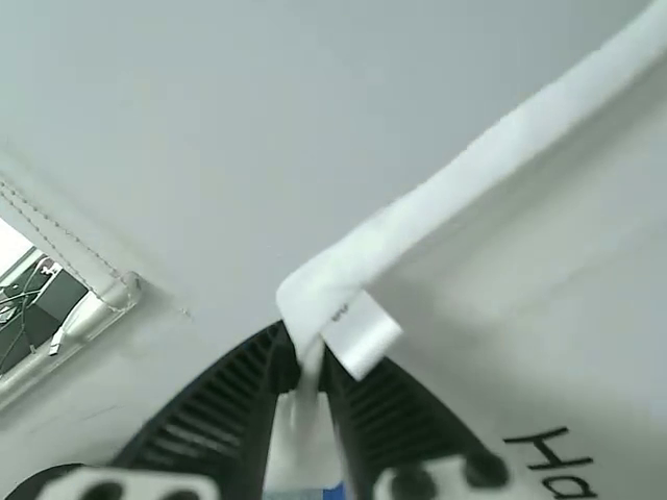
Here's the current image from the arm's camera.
Query: Does the camera see point column 383, row 57 from a shorter distance than point column 94, row 414? Write 1 for yes and 0 for no.
Result: 1
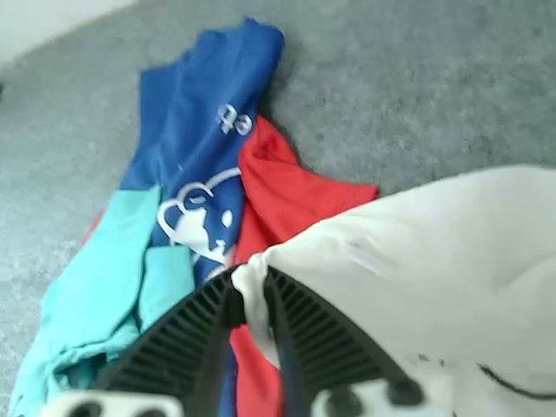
Query: Does the camera see point column 34, row 326 from a shorter distance than the red shirt @ column 278, row 192? Write 1 for yes and 0 for no.
Result: 0
